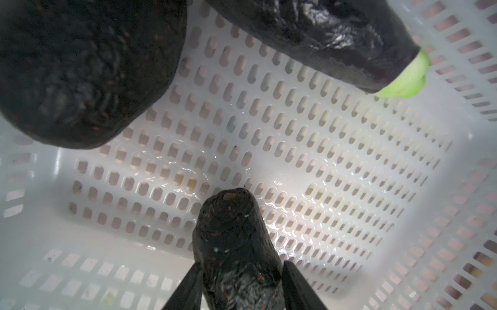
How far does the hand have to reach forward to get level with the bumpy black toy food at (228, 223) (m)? about 0.012 m
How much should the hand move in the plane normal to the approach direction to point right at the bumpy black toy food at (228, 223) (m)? 0.006 m to the left and 0.020 m up
